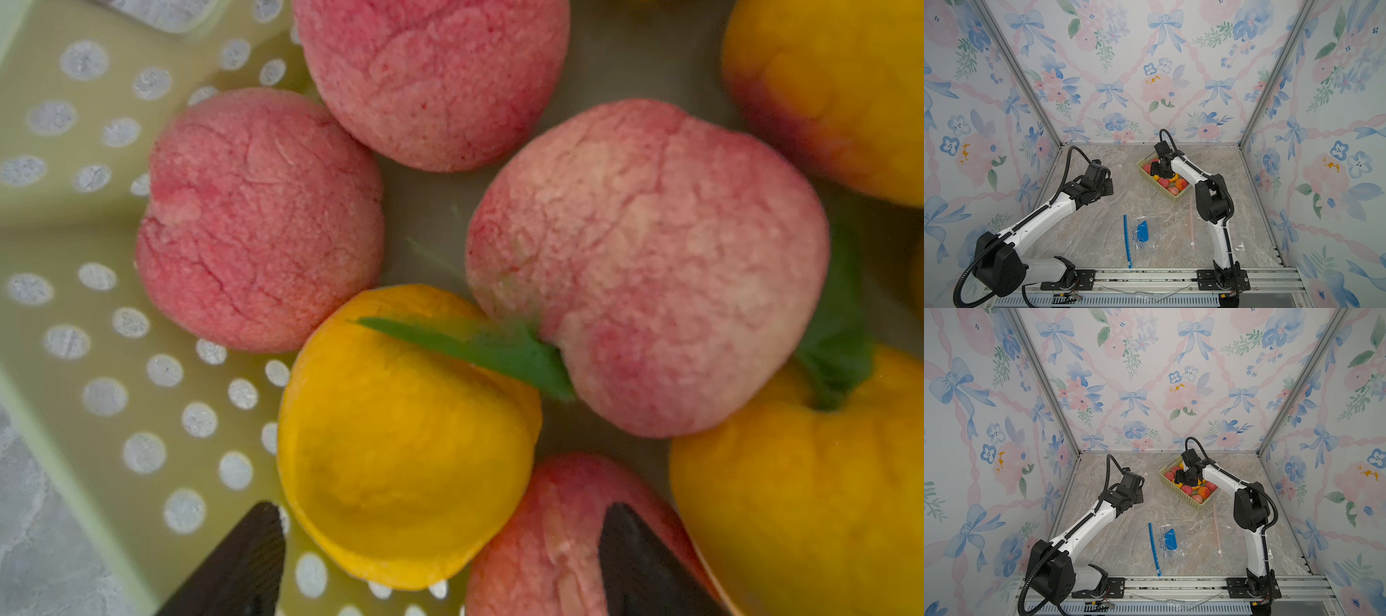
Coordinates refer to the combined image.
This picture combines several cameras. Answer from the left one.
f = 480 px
Going 6.8cm along the direction the fingers point: short of the green basket at 37,216 still?
No

Looking at this wrist-camera photo, should the end effector go up or down to be pointed right at the green basket at 37,216?
Up

What left-right shift would put the TCP in line with the green basket at 37,216 in cm? Round it.
Left by 10cm

What is the fingertip distance to the yellow fruit at 407,435 in cm? Round it.
2cm

